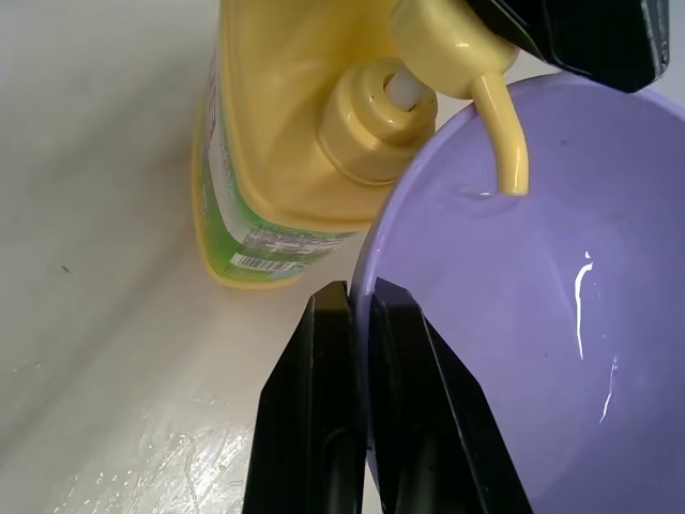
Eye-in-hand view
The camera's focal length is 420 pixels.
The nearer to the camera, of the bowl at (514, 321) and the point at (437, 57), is the point at (437, 57).
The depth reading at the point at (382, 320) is 8 cm.
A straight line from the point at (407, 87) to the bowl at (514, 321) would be 8 cm long.
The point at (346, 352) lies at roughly 7 cm from the camera.
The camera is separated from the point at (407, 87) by 11 cm.
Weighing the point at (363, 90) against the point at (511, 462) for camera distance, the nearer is the point at (511, 462).
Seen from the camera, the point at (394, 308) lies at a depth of 8 cm.
